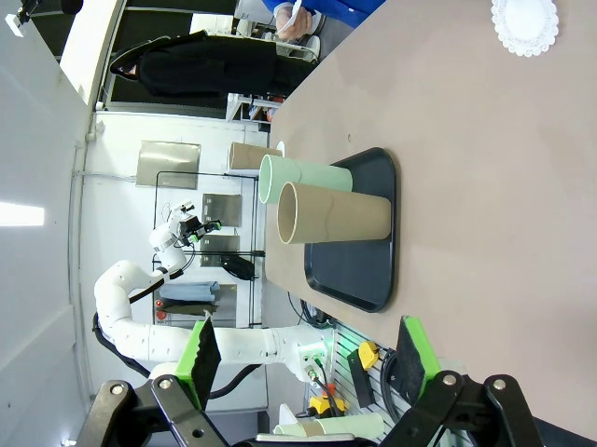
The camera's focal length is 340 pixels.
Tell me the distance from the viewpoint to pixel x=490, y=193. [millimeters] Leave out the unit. 325
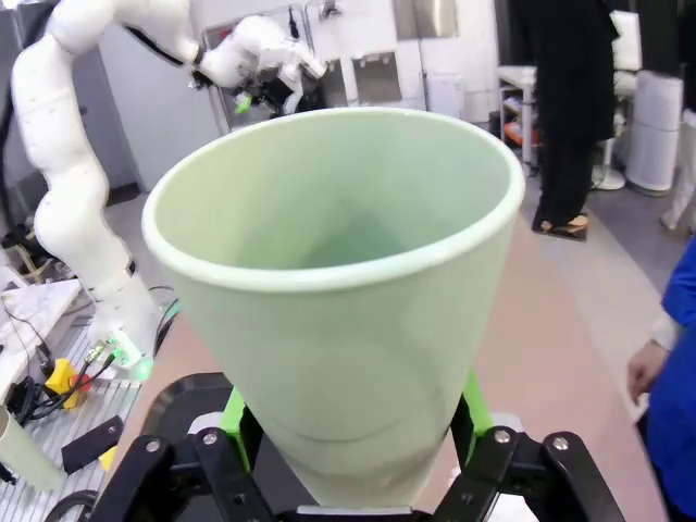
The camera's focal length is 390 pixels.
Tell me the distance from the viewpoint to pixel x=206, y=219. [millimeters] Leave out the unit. 98
